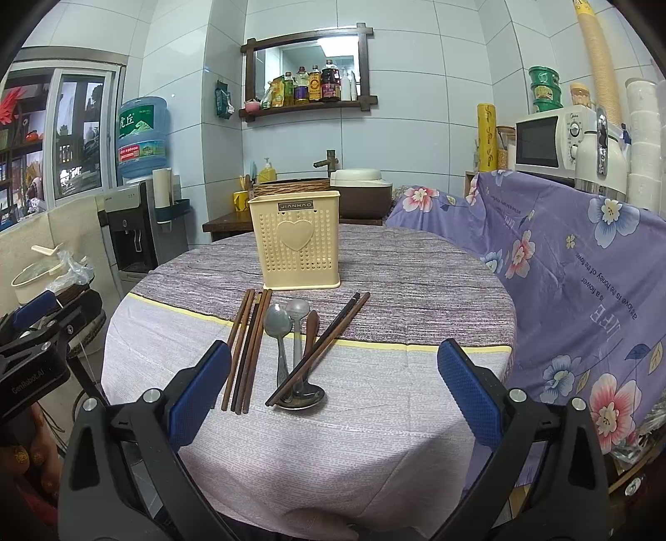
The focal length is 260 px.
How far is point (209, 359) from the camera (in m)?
0.087
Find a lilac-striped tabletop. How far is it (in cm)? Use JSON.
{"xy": [416, 291], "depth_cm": 40.0}
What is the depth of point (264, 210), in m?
0.373
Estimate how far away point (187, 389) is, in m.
0.068
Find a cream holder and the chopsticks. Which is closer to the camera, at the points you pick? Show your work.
Cream holder: at (296, 246), depth: about 39.9 cm
Chopsticks: at (246, 350), depth: about 28.1 cm
Depths: 28.1 < 39.9
Answer: chopsticks
